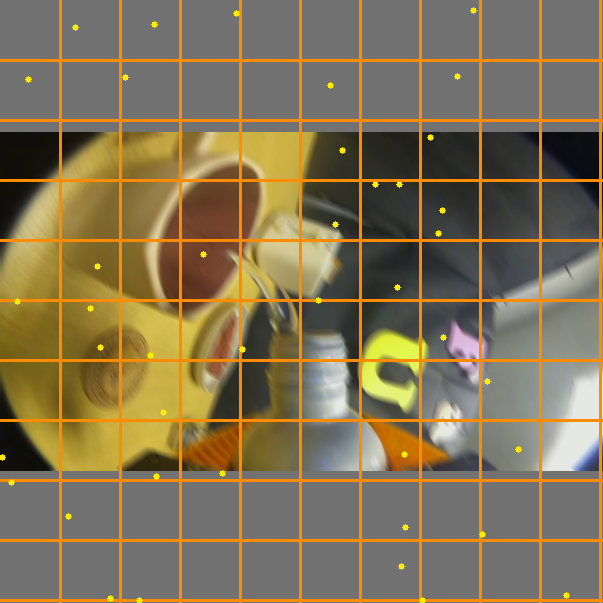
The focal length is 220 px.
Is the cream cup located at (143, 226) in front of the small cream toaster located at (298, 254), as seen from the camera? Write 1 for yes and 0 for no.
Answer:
1
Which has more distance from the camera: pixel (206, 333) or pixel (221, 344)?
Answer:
pixel (221, 344)
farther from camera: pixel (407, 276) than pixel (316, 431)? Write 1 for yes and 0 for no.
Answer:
1
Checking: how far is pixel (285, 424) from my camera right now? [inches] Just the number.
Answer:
3.0
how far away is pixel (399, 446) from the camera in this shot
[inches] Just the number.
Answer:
3.0
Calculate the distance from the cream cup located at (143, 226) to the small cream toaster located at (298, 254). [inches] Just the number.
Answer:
15.4
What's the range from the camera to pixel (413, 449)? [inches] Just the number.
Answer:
2.8
